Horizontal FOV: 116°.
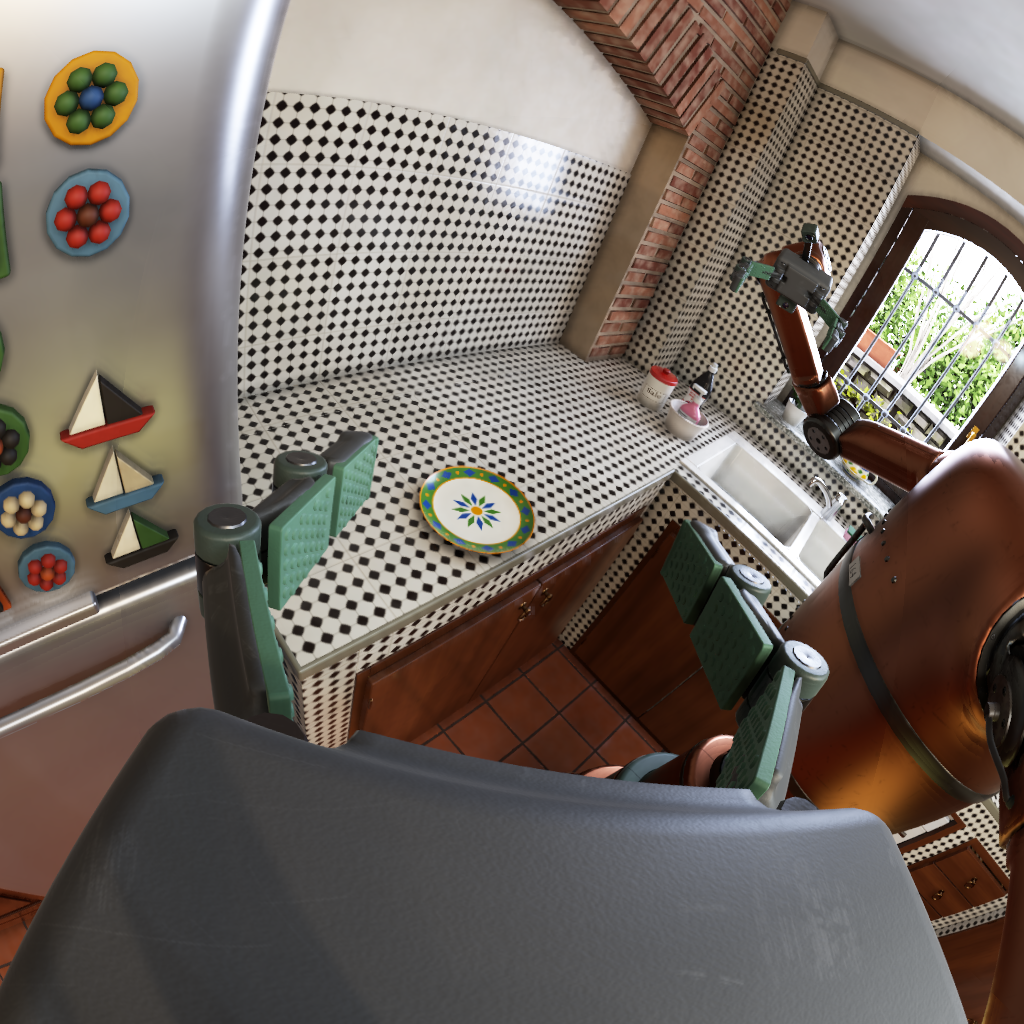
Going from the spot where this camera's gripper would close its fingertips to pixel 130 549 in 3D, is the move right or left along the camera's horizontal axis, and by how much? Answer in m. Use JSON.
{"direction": "left", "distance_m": 0.269}

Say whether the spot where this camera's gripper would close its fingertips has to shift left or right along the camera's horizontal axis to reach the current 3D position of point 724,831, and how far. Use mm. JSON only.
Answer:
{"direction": "right", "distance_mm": 17}

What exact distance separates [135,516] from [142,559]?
1.45 inches

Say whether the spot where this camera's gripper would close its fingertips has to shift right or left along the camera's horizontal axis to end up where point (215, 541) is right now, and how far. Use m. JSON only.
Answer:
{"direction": "left", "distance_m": 0.067}

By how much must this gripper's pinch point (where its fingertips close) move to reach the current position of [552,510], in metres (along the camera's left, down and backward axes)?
(-0.083, -0.006, -0.929)

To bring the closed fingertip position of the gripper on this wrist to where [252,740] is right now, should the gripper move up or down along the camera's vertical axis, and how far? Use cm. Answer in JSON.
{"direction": "down", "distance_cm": 1.9}

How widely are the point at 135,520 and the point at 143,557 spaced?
3.5 centimetres

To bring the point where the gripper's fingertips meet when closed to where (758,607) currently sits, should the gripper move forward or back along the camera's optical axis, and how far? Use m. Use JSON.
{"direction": "back", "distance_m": 0.038}

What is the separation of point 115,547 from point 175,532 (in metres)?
0.05

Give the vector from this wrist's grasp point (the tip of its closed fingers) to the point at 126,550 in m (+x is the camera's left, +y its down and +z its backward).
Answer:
(0.271, 0.024, -0.106)

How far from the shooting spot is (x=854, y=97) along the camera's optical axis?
102.1cm

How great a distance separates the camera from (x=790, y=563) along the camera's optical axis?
50.10 inches

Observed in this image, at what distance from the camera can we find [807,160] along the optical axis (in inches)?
49.34

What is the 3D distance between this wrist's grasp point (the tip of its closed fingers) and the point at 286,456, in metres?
0.08

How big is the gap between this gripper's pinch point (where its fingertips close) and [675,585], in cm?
5.8

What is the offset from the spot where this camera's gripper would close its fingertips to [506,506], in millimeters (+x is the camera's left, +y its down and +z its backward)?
(17, -14, -875)

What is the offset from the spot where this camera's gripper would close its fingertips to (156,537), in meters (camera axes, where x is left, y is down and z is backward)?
(0.253, 0.015, -0.120)

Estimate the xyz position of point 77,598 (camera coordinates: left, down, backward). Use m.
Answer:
(0.317, 0.063, -0.267)

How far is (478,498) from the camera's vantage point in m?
1.04

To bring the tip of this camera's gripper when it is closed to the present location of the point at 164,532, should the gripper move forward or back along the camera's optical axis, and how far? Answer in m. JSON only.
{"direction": "forward", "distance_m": 0.128}
